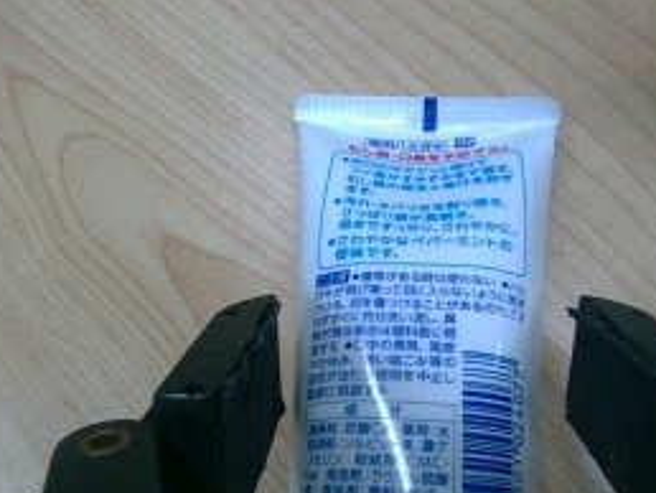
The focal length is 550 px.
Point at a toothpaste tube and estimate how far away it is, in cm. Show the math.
Position in the image: (418, 364)
Edge pixels: (298, 347), (539, 353)
Size in pixels = √((539 − 298)² + (353 − 347)²) = 241 px
True size ≈ 4.4 cm
Depth = focal length × true size ÷ size in pixels = 550 × 4.4 ÷ 241 = 10.0 cm
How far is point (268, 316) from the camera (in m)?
0.094
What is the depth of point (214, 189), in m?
0.138
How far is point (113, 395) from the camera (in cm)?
12.7
